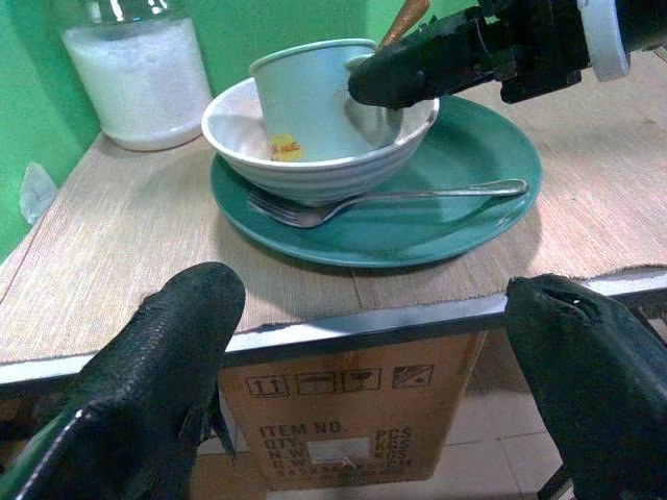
Point to a teal plate.
(459,203)

dist the metal fork at (306,216) to the point at (341,228) (centimetres)? Roughly is fine. Write numbers in words.
Two centimetres.

